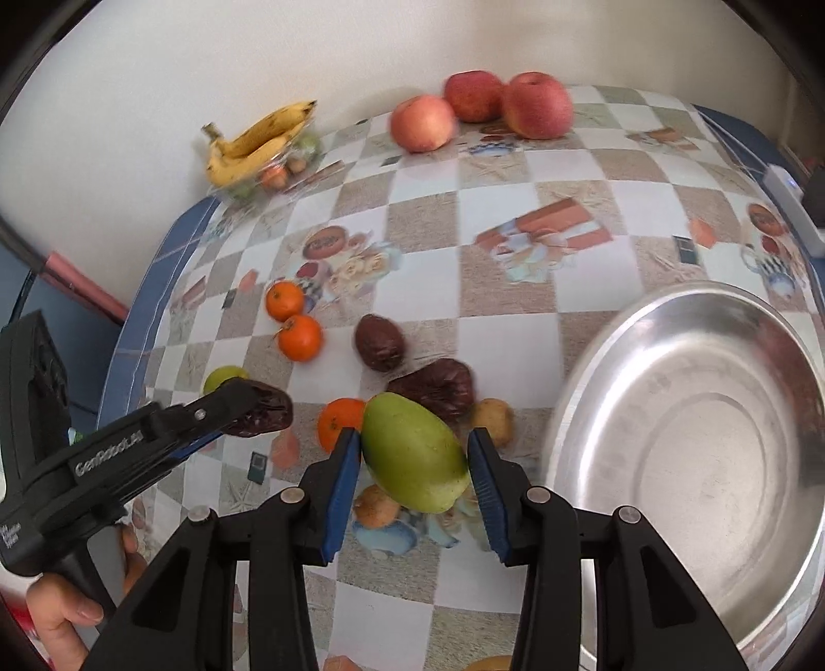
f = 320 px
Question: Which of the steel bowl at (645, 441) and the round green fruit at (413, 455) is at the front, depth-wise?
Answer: The round green fruit

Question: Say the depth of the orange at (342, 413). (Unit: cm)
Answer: About 17.8 centimeters

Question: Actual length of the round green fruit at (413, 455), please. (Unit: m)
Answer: About 0.050 meters

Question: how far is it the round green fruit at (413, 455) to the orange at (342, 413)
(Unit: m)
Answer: About 0.081 meters

